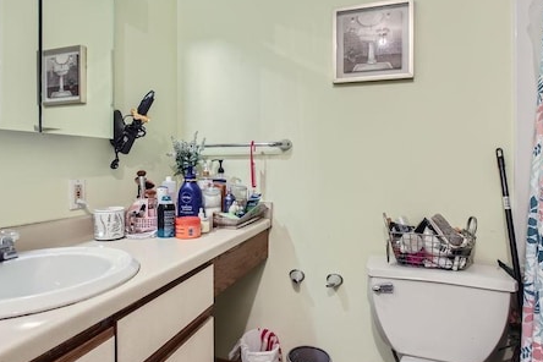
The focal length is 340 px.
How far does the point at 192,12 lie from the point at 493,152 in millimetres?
1579

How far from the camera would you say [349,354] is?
1.61m

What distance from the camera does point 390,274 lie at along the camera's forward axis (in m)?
1.32

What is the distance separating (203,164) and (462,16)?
4.34ft

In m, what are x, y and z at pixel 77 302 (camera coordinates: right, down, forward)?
(-0.38, 0.24, 0.67)

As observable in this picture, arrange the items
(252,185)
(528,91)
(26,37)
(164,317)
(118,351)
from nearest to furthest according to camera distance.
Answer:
(118,351) < (164,317) < (26,37) < (528,91) < (252,185)

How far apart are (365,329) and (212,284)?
0.82 m

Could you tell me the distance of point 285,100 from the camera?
5.39ft

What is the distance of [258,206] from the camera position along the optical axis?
5.27 ft

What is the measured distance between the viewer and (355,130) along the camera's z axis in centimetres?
155

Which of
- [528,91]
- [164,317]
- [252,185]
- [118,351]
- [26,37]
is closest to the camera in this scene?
[118,351]

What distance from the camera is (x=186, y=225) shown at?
1.24 meters

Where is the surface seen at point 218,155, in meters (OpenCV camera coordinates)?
(-0.28, -0.13, 1.77)

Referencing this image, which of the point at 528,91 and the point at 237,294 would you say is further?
the point at 237,294

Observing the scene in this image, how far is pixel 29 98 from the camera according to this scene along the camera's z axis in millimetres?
1073

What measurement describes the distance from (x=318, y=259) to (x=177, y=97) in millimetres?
1116

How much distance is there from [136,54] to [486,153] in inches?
61.7

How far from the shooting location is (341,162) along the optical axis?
5.16ft

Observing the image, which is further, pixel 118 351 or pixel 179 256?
pixel 179 256

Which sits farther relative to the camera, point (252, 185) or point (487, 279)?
point (252, 185)

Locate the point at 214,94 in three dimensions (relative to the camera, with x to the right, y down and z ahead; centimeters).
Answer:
(-30, -45, 176)

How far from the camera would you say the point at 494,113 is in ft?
4.53

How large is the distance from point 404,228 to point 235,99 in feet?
3.26
